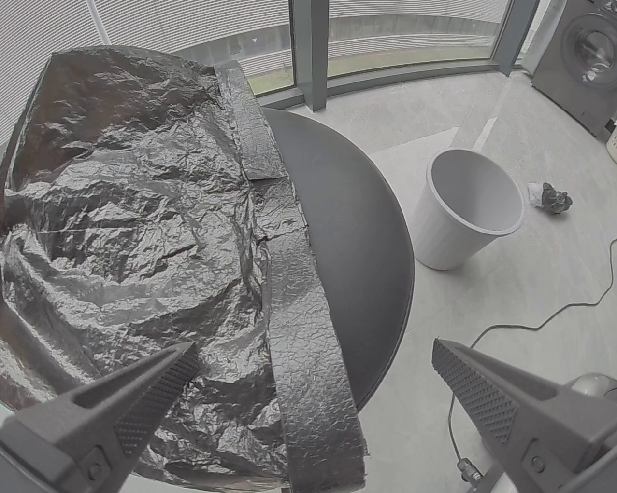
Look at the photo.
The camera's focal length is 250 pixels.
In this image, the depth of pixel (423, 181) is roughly 0.757 m.
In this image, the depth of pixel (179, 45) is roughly 0.601 m.
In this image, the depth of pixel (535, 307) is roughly 0.551 m.
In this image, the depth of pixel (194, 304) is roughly 0.112 m.
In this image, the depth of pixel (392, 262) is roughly 0.156 m.
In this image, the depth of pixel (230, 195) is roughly 0.150 m.
